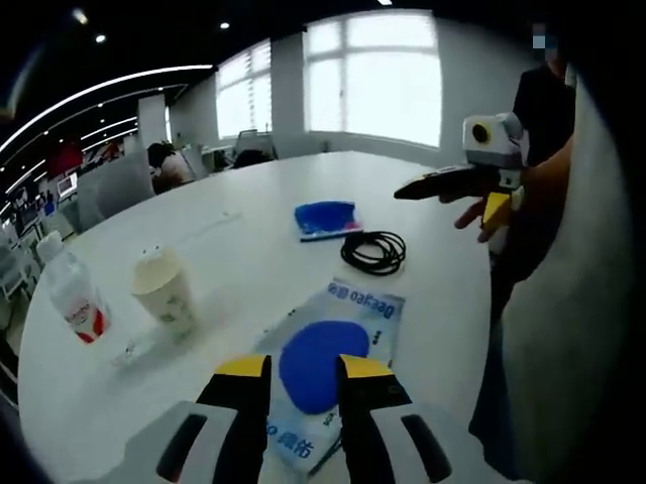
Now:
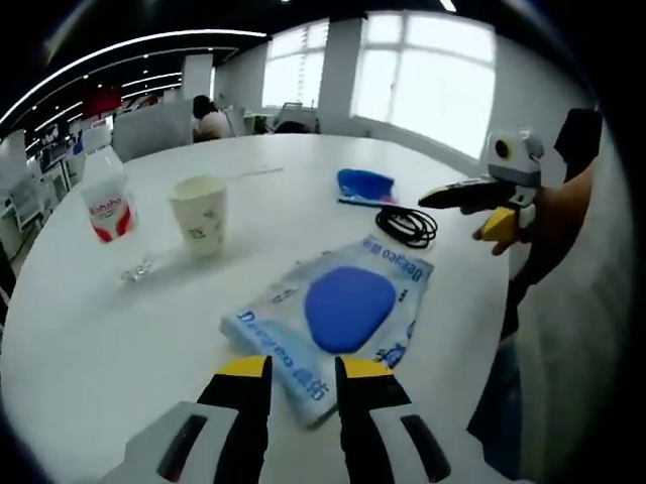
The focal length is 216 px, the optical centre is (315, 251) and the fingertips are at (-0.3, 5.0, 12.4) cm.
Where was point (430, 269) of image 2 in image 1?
[402, 303]
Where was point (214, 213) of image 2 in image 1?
[177, 297]
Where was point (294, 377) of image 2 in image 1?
[280, 443]
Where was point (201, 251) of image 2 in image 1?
[177, 329]
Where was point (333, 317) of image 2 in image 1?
[309, 378]
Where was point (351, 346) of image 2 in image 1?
[329, 404]
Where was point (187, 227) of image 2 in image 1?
[156, 314]
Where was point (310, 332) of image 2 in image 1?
[289, 398]
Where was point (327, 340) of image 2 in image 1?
[306, 403]
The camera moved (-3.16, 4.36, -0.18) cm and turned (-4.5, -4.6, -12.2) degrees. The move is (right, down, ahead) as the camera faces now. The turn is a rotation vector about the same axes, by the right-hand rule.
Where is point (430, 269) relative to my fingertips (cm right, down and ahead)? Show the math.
Match in image 1: (402, 303)
Lens distortion: too large to triangulate
Estimated depth ≈ 24.2 cm
Right of the camera ≈ 14.4 cm
Down from the camera ≈ 2.3 cm
Offset = (right, down, depth) − fingertips = (14.4, 2.3, 24.2) − (-0.3, 5.0, 12.4) = (14.7, -2.7, 11.8) cm
If I closed now, would that point be between the fingertips? no
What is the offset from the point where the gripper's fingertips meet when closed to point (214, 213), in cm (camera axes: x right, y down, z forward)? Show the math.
Match in image 1: (177, 297)
Lens distortion: too large to triangulate
Estimated depth ≈ 20.3 cm
Right of the camera ≈ -10.5 cm
Down from the camera ≈ -4.0 cm
Offset = (right, down, depth) − fingertips = (-10.5, -4.0, 20.3) − (-0.3, 5.0, 12.4) = (-10.2, -9.0, 7.9) cm
If I closed now, would that point be between the fingertips? no
